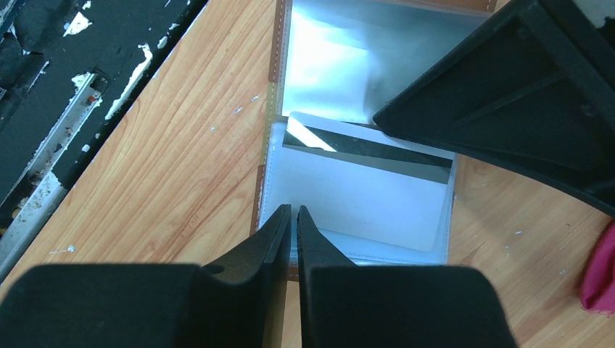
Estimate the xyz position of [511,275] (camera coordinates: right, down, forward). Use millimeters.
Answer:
(125, 62, 187)

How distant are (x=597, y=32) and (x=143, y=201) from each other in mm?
195

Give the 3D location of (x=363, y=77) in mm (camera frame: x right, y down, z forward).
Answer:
(29, -47, 154)

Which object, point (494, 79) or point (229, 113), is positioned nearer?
point (494, 79)

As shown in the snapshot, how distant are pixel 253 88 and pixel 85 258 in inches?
5.52

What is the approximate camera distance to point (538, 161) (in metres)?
0.112

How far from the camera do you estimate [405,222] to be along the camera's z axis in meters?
0.160

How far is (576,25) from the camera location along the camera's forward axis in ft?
0.254

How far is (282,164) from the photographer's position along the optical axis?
15.5cm

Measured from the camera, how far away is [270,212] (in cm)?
15.9

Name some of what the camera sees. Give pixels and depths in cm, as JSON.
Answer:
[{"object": "opened card holder", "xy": [341, 65], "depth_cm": 15.4}]

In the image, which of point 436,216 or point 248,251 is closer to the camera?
point 248,251

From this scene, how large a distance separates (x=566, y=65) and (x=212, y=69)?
0.141 meters

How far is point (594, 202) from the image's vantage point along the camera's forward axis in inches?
3.95

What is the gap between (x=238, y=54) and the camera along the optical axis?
0.156 metres

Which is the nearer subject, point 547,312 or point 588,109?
point 588,109

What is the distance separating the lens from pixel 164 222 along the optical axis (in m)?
0.176

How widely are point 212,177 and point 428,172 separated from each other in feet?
0.372
